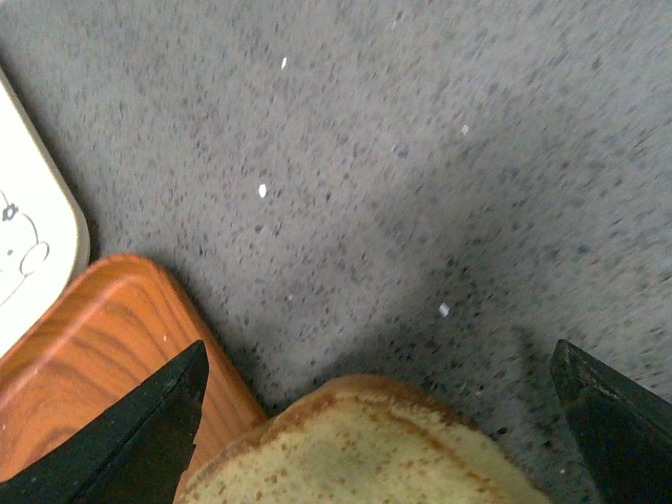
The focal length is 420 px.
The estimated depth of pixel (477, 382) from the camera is 12.8 cm.
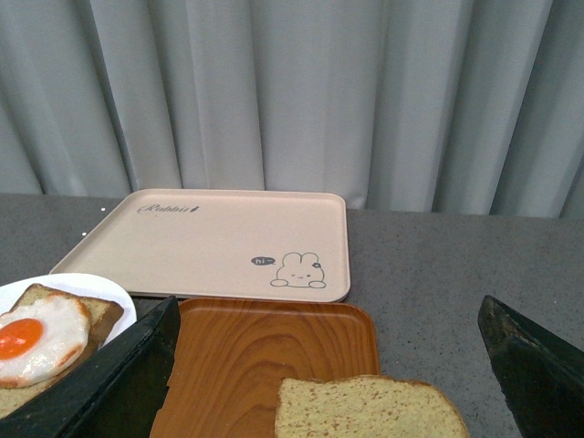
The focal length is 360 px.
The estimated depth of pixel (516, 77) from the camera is 49.7 cm.
